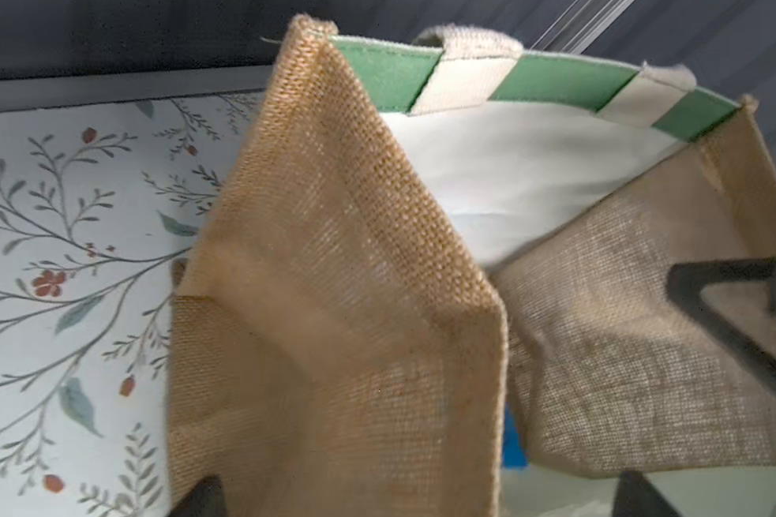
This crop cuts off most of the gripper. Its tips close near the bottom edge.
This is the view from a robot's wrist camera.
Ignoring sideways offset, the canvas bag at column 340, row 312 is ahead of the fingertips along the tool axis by 4 inches.
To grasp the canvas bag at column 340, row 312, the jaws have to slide left.
